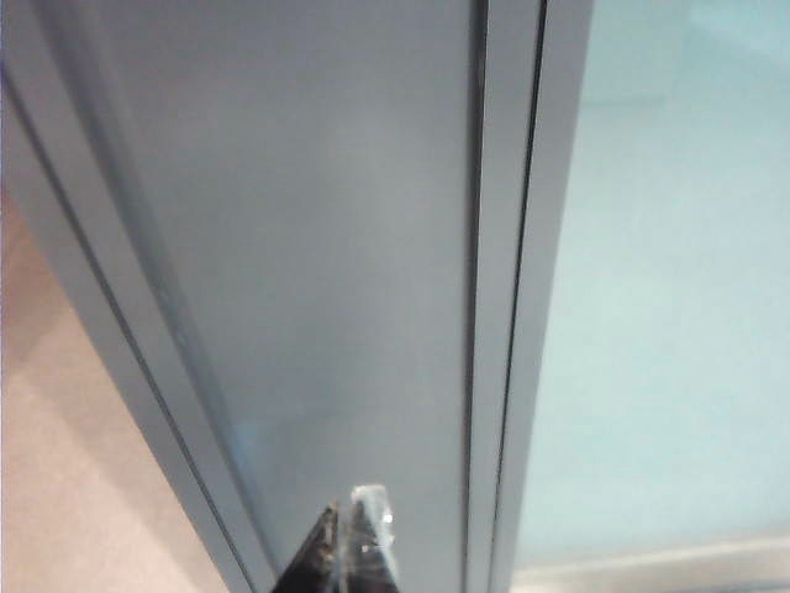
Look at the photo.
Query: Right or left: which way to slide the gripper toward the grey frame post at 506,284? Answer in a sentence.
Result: The grey frame post at 506,284 is positioned to the gripper's right.
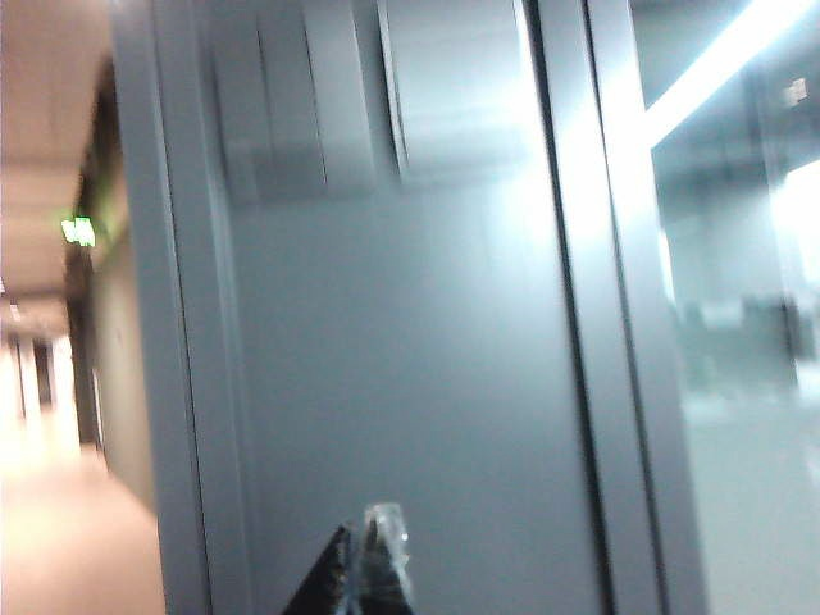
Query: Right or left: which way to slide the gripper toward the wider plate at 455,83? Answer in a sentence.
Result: The wider plate at 455,83 is positioned to the gripper's right.
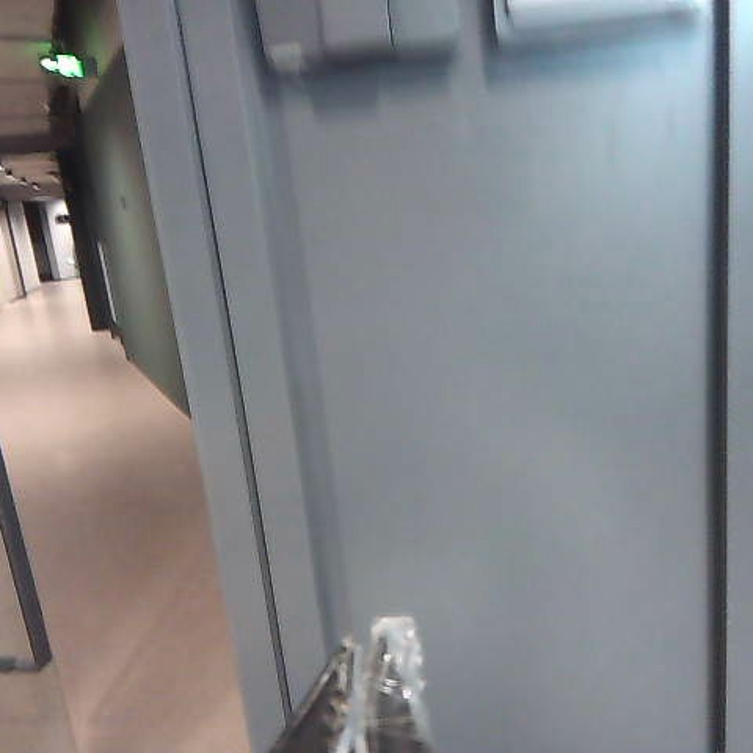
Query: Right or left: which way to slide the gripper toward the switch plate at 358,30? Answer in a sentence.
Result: The switch plate at 358,30 is positioned to the gripper's left.
